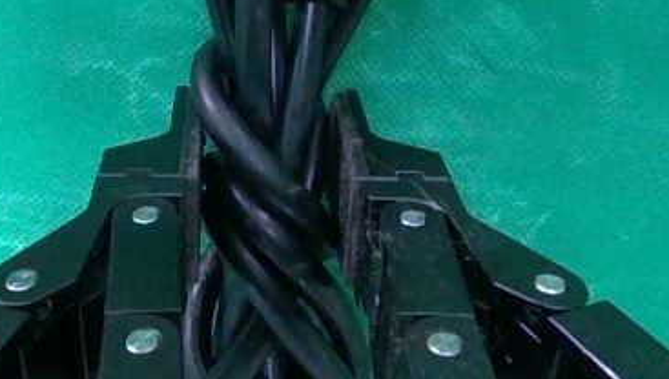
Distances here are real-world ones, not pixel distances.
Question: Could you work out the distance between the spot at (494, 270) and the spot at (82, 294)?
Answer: 5.8 cm

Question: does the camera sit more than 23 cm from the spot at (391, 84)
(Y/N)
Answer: N

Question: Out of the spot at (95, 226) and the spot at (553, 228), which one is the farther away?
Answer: The spot at (553, 228)

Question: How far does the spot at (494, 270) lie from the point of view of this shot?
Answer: 11.8 cm

